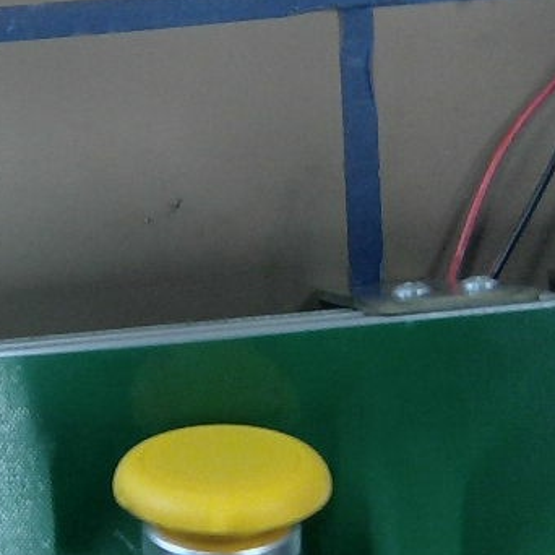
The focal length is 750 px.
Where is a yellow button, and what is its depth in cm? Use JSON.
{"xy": [200, 481], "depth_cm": 14.2}
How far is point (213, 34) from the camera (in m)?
0.222
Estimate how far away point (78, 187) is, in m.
0.227
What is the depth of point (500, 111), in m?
0.221
